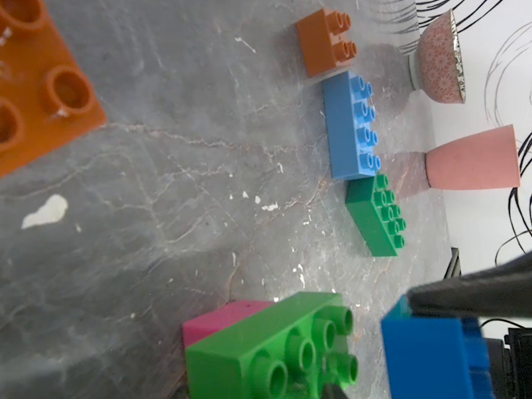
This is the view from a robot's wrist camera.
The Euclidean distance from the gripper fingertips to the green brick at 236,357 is 25 mm.
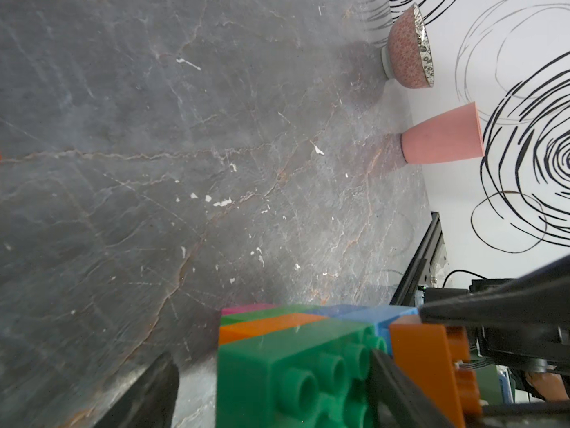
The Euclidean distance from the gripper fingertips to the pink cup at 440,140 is 442 mm.
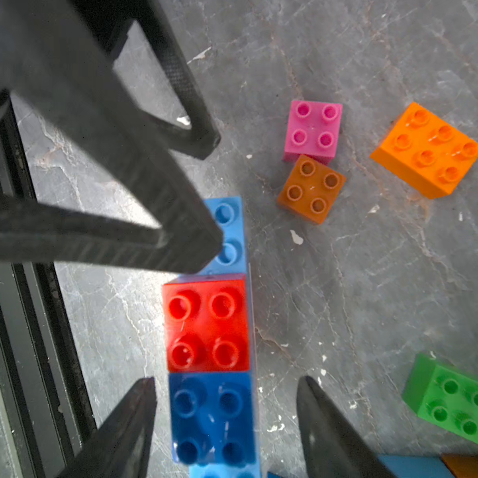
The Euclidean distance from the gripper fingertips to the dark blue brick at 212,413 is 8 mm.
